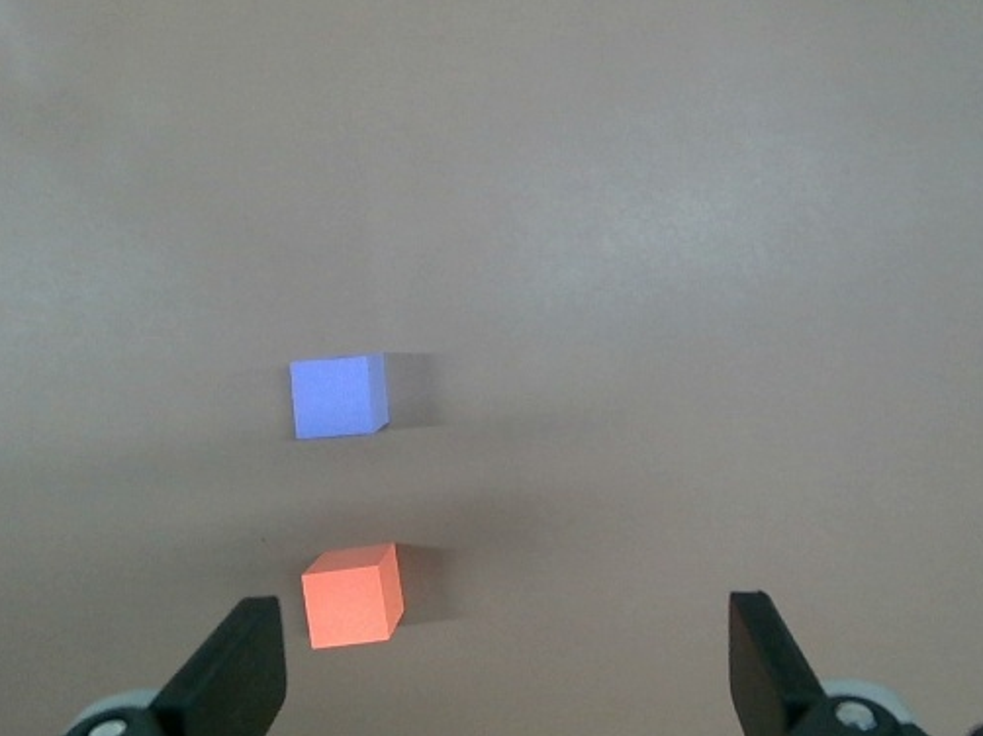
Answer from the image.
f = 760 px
I'm about to grab the orange block seen at (353, 601). How wide is it?
A: 13 cm
B: 7 cm
-> B
